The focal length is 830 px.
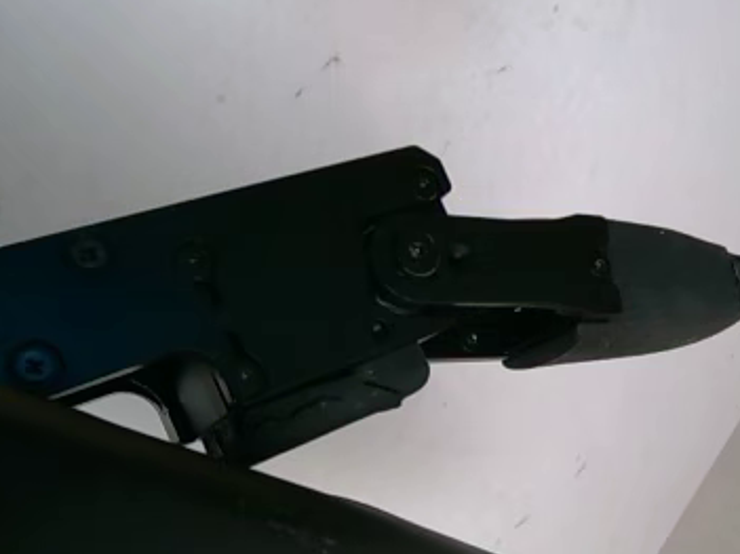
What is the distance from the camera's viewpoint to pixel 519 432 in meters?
0.412

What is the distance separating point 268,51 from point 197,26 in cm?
2.4

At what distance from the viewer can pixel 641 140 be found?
1.310ft

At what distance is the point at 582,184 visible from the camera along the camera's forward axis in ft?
1.241

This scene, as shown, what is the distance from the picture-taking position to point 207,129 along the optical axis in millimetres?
246

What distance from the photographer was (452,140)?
313 millimetres

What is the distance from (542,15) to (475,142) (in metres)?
0.055

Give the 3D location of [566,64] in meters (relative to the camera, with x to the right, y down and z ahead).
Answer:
(0.080, -0.087, 0.342)

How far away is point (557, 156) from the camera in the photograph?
1.178ft

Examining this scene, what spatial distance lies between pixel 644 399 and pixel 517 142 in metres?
0.231

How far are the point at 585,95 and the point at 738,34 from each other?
133 millimetres

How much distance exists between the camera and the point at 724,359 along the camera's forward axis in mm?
564

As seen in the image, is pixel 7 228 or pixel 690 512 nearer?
pixel 7 228

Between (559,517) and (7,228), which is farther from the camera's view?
(559,517)

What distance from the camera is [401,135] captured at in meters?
0.295

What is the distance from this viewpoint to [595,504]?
0.499m

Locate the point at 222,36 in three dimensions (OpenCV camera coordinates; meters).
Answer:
(-0.039, -0.065, 0.241)

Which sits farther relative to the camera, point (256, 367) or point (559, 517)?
point (559, 517)

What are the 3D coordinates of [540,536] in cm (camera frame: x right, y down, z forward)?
(9.9, 15.1, 46.4)

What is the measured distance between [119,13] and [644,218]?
11.42 inches

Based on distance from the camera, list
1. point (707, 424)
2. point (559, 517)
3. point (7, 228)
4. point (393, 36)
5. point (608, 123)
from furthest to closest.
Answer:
point (707, 424), point (559, 517), point (608, 123), point (393, 36), point (7, 228)

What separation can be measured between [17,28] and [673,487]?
0.523 m

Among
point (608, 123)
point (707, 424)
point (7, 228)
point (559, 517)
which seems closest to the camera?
point (7, 228)
